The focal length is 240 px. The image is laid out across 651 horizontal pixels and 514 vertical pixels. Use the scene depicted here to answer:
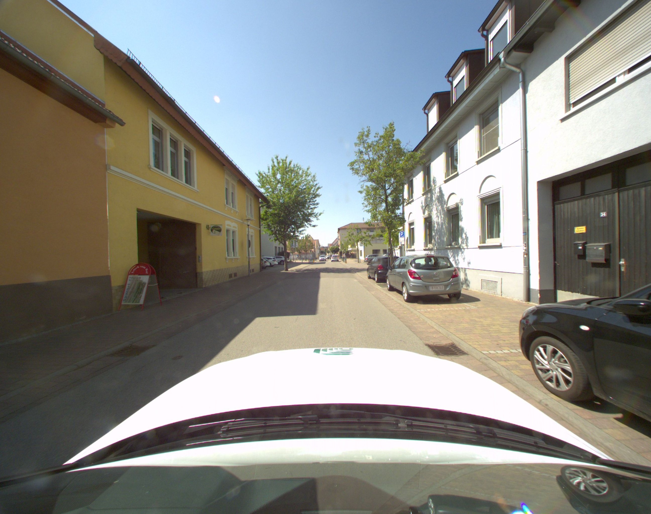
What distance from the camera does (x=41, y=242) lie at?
5.34 m

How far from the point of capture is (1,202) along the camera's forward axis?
4675 mm

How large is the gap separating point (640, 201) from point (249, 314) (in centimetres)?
946

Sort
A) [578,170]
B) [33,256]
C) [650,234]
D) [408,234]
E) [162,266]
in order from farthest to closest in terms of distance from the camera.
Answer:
[408,234] → [162,266] → [578,170] → [33,256] → [650,234]

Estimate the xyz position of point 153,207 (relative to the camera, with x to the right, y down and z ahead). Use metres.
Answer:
(-6.51, -1.76, 8.99)

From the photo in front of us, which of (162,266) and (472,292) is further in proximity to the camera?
(162,266)

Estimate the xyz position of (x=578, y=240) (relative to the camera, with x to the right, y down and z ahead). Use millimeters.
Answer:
(6159, -362, 6037)

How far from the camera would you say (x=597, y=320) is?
2231mm

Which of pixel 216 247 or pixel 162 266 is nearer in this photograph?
pixel 162 266

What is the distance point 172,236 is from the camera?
489 inches

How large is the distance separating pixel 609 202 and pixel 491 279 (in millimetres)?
3821

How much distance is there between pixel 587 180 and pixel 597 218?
965 mm

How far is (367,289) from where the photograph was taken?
11.3m

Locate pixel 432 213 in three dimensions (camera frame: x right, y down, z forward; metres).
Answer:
(5.58, -2.24, 13.23)

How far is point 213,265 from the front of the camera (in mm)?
13780

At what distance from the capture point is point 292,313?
7101 millimetres

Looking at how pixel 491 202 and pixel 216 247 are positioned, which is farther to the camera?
pixel 216 247

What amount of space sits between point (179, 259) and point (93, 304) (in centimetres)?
637

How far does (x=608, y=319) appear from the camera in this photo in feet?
6.85

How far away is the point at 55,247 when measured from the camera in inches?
220

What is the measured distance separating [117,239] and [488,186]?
483 inches

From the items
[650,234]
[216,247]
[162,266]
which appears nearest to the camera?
[650,234]

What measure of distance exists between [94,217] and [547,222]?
12.3 m
